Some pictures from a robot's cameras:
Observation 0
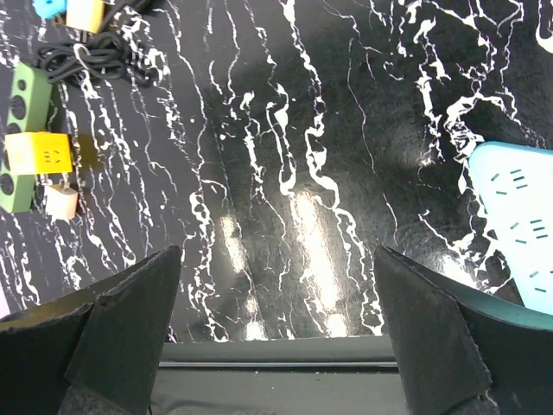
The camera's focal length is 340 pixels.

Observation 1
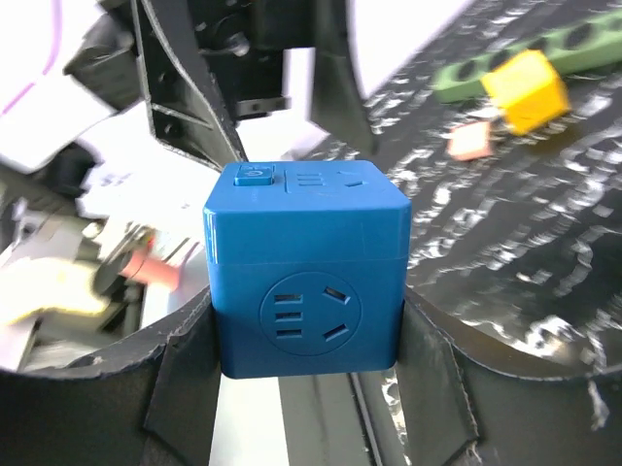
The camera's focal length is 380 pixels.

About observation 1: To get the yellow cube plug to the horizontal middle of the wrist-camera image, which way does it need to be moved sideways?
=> left
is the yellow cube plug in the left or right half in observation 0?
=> left
